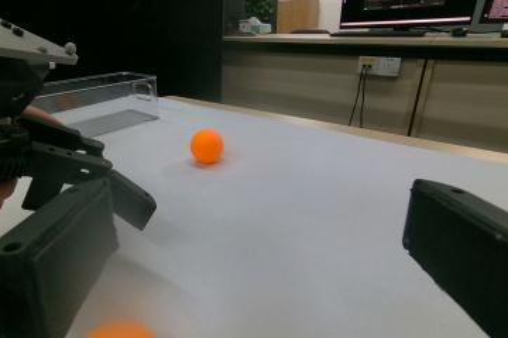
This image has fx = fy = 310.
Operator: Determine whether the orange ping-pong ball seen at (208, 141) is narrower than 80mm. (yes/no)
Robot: Yes
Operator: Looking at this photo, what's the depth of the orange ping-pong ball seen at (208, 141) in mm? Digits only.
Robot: 349
